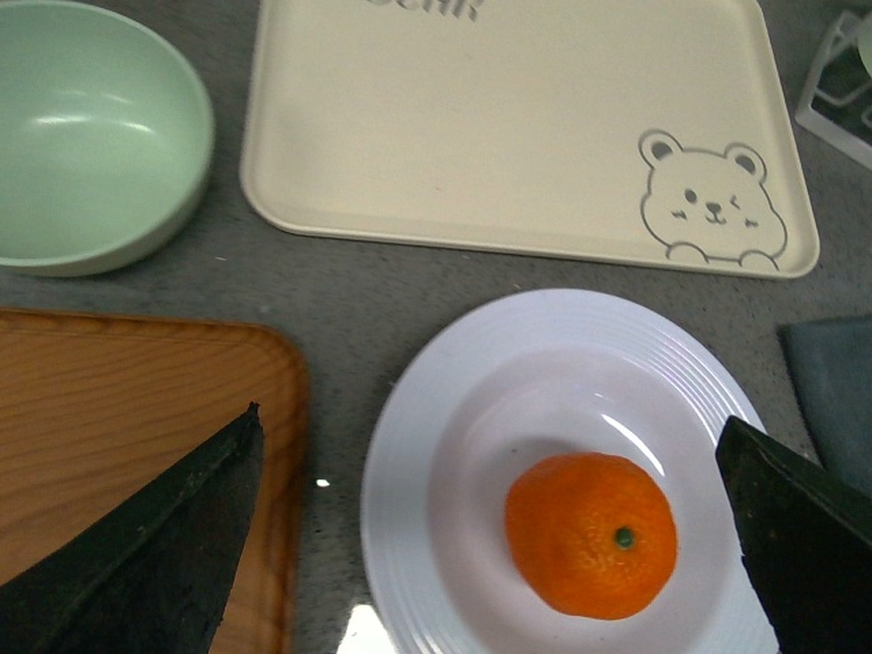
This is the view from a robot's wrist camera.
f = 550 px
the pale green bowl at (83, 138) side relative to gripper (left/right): left
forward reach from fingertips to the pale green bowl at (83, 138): 223 millimeters
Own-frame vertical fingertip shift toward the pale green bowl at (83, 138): up
